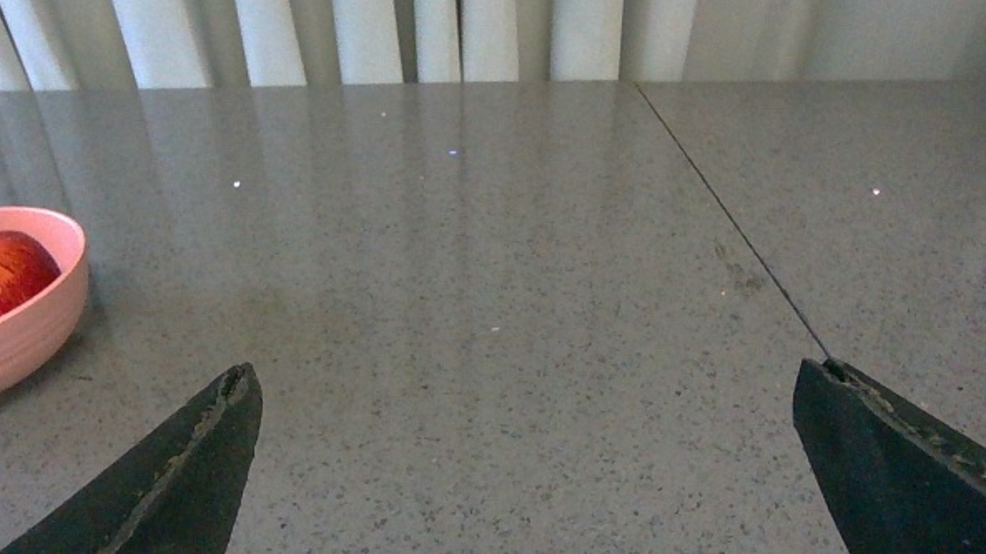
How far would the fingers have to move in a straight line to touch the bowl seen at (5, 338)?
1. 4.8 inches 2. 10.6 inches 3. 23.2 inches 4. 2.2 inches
2
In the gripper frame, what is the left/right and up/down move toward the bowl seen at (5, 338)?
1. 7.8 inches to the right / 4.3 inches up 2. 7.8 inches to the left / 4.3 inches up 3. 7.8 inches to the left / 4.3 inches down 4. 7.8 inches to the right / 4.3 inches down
3
